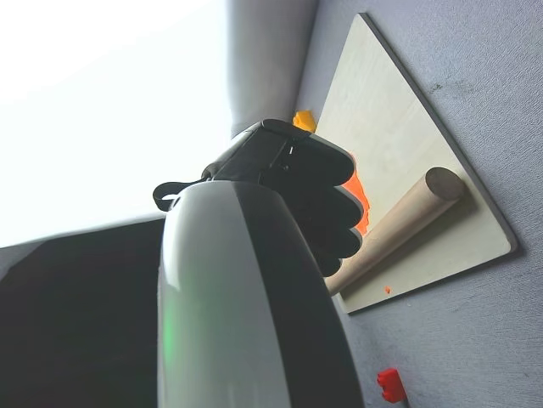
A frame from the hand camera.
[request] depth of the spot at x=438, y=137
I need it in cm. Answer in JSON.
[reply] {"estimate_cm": 18.3}
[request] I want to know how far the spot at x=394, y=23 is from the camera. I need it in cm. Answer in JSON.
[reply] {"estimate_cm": 19.9}
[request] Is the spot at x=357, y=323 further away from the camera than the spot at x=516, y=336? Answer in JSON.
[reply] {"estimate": true}
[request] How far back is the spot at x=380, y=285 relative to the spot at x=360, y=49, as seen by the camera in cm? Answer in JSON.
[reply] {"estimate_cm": 5.6}
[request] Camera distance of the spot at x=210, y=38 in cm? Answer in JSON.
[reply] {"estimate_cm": 30.2}
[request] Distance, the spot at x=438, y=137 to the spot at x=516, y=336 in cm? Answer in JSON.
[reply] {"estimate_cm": 14.0}
